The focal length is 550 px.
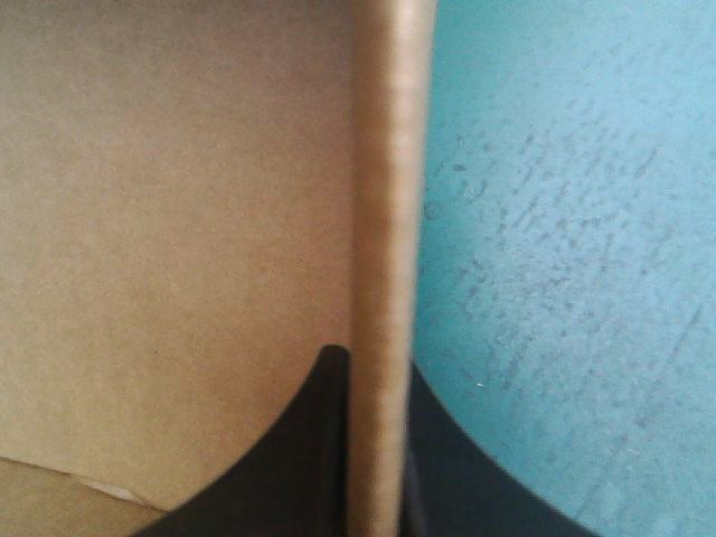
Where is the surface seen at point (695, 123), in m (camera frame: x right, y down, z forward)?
(0.148, -0.052, 0.243)

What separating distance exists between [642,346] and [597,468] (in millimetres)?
53

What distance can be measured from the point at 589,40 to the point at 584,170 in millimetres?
63

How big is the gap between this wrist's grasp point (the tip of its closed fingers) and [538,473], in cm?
14.4

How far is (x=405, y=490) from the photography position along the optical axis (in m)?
0.07

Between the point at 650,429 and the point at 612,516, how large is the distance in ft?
0.12

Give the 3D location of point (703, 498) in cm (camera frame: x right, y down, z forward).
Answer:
(13.5, 10.0, 21.7)

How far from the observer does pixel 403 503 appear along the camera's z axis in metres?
0.07

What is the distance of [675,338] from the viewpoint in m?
0.23

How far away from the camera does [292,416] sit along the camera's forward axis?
89mm

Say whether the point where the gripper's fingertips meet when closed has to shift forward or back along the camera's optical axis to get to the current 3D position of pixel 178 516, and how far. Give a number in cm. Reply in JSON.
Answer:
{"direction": "back", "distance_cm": 6.1}

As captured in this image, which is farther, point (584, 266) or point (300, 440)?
point (584, 266)

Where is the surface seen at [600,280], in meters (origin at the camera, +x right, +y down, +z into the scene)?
(0.105, 0.016, 0.239)

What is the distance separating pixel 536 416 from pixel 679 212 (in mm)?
106

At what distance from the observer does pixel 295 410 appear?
0.301ft

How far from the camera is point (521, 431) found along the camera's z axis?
9.20 inches

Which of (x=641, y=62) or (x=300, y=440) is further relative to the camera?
(x=641, y=62)

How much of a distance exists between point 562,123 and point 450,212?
0.07 metres

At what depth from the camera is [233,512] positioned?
6.3 cm

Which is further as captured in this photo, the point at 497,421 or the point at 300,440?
the point at 497,421

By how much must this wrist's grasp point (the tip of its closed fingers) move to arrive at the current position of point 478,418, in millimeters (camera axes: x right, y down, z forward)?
(51, 44, 115)

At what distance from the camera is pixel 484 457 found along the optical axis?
0.255 feet

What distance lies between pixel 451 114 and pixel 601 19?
81 millimetres

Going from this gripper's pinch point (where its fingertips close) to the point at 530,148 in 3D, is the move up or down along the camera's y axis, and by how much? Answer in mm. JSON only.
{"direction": "up", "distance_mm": 76}

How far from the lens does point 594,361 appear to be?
9.18 inches
